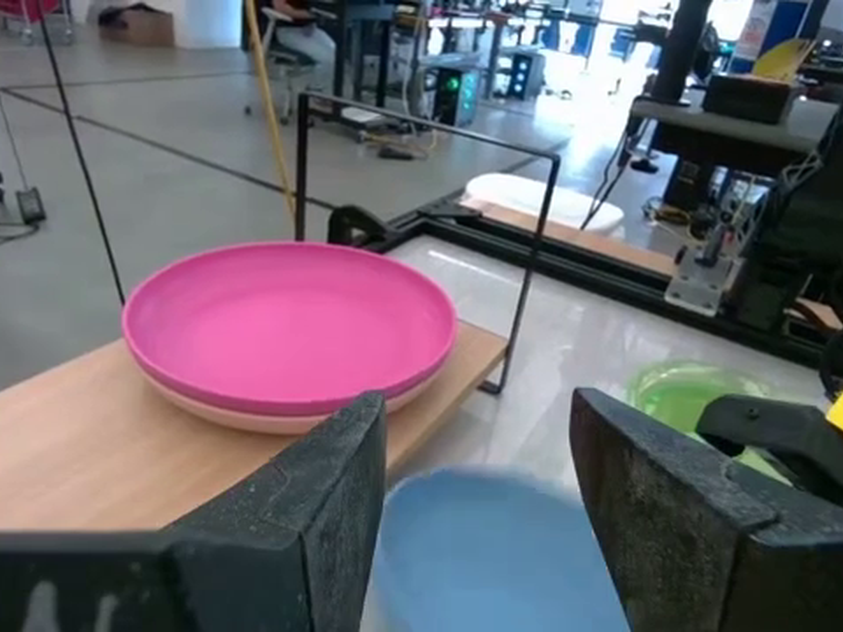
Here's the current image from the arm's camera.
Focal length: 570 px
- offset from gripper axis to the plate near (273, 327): Left: 4.5 inches; down: 3.0 inches.
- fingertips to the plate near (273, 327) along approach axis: 10.0 inches.
